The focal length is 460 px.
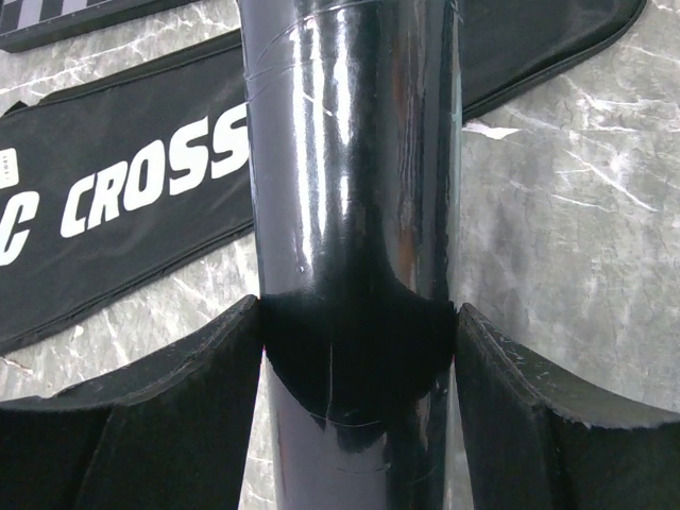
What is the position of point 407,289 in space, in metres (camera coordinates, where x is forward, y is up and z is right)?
(0.123, -0.009, 0.018)

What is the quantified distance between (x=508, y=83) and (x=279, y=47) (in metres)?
0.17

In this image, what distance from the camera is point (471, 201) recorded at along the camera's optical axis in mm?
256

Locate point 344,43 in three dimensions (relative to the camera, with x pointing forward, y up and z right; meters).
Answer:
(0.110, 0.051, 0.001)

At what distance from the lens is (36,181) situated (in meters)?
0.45

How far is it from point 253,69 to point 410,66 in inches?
1.66

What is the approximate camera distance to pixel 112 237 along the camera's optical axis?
0.39 m

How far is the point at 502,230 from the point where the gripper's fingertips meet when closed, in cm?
13.0

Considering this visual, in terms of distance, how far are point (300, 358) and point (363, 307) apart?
24 mm

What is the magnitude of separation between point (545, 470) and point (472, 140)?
0.734 feet

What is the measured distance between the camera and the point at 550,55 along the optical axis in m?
0.23

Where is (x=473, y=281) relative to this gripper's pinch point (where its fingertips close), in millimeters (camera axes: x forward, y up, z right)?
(99, 4, 66)

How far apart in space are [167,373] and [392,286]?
0.06 metres

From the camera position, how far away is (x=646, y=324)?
20.4 cm

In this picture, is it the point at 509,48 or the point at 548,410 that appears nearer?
the point at 548,410

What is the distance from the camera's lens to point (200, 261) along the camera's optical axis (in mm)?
347

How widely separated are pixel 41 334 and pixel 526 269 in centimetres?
39.4

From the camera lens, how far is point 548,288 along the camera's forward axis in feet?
0.75

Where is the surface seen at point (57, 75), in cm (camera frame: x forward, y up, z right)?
(48.3, 17.9, -28.0)

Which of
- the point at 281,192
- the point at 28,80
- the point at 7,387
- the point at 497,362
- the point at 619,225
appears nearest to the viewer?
the point at 497,362

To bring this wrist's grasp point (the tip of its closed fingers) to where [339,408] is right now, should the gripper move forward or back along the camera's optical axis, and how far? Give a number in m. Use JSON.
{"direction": "back", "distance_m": 0.021}

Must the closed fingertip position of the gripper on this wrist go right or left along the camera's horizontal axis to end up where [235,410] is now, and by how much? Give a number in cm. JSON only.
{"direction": "left", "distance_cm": 3.4}

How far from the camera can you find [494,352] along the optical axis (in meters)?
0.10

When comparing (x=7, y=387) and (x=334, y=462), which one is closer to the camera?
(x=334, y=462)

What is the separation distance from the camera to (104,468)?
0.06 meters

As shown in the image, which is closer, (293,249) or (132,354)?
(293,249)

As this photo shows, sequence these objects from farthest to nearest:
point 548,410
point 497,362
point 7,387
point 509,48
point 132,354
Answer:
point 7,387
point 132,354
point 509,48
point 497,362
point 548,410
